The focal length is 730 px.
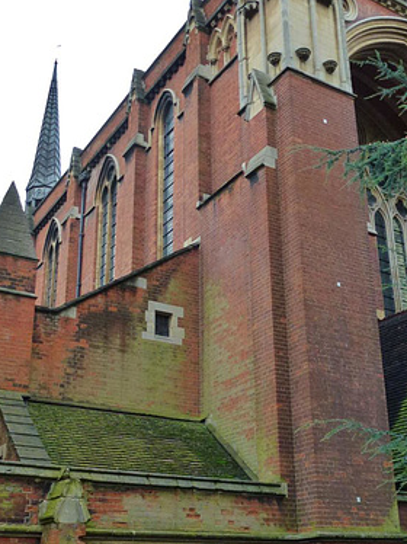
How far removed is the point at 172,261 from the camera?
16.0 metres

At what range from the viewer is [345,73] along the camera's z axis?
16119mm

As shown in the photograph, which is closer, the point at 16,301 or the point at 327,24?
the point at 16,301

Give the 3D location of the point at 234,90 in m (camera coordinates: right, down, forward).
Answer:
(0.73, -4.22, 17.21)

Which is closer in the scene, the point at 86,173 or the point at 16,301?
the point at 16,301

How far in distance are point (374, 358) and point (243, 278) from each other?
299 cm

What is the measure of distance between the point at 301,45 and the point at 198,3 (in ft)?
16.4

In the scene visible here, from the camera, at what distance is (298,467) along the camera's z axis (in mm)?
12194

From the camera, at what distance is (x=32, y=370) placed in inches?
512

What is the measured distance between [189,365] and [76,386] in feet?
9.01

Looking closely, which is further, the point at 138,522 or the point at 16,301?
the point at 16,301

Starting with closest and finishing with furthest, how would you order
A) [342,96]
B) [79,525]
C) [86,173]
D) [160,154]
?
[79,525]
[342,96]
[160,154]
[86,173]

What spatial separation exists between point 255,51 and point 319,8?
71.3 inches

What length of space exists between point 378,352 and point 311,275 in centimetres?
197

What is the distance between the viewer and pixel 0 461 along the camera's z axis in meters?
9.73

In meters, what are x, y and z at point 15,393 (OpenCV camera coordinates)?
(-3.17, 2.05, 12.42)

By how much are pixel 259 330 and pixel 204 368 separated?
216 centimetres

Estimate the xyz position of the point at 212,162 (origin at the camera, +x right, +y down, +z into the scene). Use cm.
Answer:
(23, -264, 1773)

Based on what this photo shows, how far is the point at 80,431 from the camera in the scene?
1228 centimetres

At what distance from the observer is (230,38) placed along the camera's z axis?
18216mm

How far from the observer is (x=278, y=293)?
13.5 m

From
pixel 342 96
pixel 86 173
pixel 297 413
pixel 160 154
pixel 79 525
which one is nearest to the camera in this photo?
pixel 79 525

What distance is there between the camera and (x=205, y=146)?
1794 centimetres
